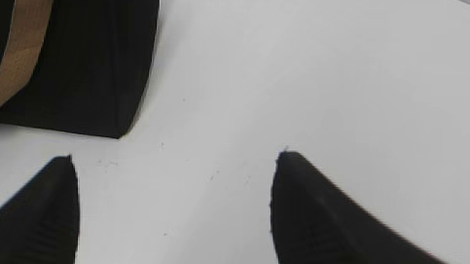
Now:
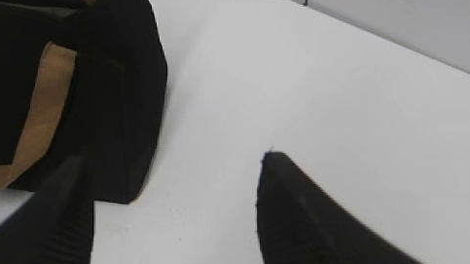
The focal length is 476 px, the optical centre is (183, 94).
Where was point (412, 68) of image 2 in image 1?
[416, 2]
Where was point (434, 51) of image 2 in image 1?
out of view
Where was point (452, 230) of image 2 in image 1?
[454, 165]
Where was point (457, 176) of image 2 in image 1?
[460, 112]
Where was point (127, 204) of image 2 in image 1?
[118, 138]
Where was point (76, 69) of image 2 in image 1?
out of view
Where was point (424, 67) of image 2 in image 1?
[429, 1]
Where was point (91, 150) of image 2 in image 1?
[79, 79]
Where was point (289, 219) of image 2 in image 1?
on the gripper
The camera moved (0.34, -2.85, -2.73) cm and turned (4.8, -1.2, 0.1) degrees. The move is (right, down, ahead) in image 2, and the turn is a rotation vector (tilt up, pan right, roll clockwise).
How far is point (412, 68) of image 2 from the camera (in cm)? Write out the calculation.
Same point in image 1: (416, 2)
Lens distortion: small
Corrected for the turn = (416, 2) rotated by (-4.8, 1.2, -0.1) degrees = (425, 42)
Shift in y = 42 - 68 = -26 px
Pixels from centre = 42 - 94 = -52 px
Depth = (focal length · move down - pixels from centre · move ahead) / shift = (476 · (-2.85) - (-52) · (-2.73)) / (-26) = (-1356.6 - 141.96) / (-26) = -1498.56 / (-26) = 57.6 cm
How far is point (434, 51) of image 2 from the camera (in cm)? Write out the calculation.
Same point in image 1: out of view, so can't triangulate
Depth ≈ 60.1 cm
